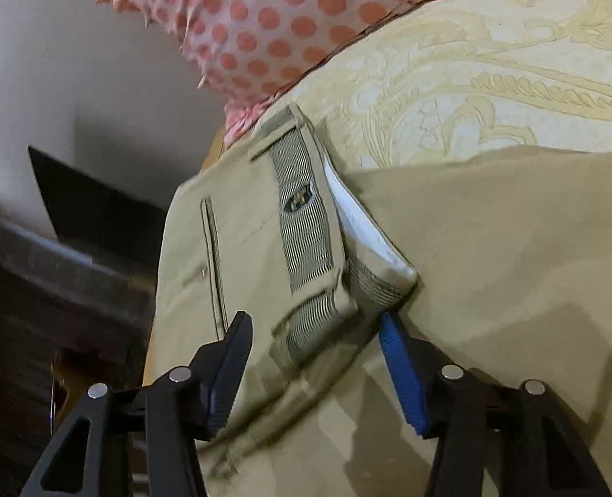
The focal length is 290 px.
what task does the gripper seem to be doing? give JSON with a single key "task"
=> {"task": "folding or handling a khaki garment on a bed"}
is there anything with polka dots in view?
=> Yes, there's a pink cushion with polka dots at the top.
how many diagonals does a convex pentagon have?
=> A convex pentagon has five diagonals.
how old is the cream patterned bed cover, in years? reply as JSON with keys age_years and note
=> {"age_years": null, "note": "can't tell the cover's age from a photo"}
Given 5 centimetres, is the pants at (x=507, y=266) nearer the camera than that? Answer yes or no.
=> no
